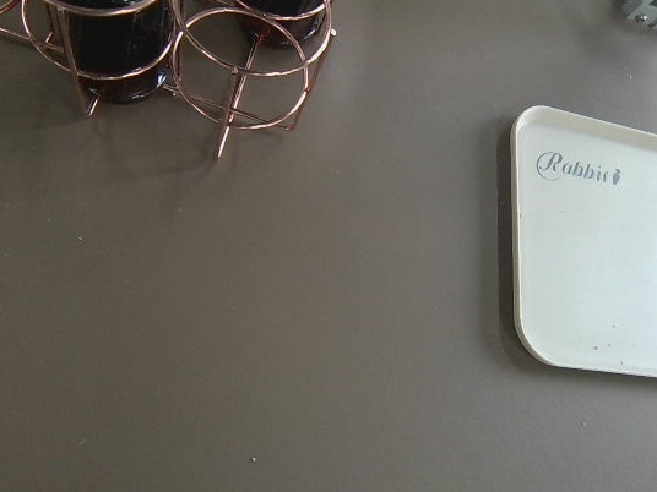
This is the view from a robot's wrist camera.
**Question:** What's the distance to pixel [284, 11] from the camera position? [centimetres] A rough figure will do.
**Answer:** approx. 39 centimeters

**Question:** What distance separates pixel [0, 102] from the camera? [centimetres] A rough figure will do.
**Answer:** approx. 37 centimeters

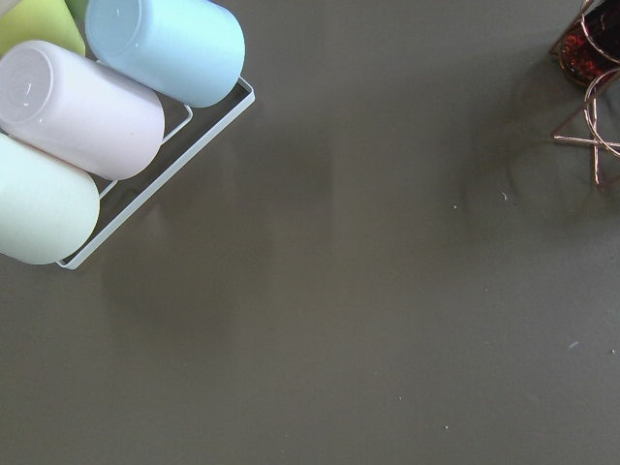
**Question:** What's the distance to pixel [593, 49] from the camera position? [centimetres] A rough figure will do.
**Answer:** approx. 39 centimeters

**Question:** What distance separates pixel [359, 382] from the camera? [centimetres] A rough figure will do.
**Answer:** approx. 37 centimeters

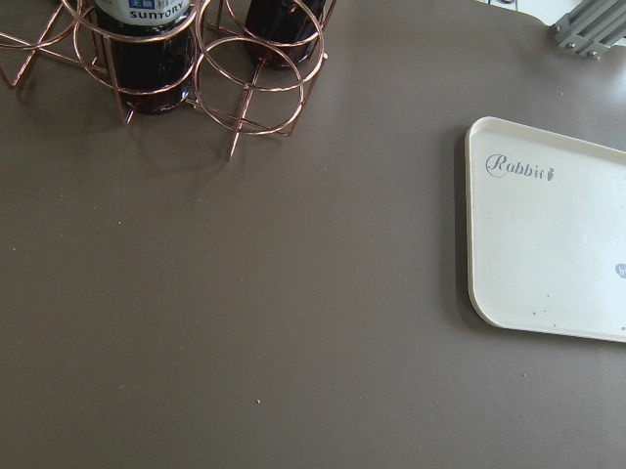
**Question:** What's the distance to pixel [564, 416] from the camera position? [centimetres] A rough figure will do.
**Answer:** approx. 42 centimeters

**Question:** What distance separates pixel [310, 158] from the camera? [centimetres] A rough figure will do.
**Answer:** approx. 42 centimeters

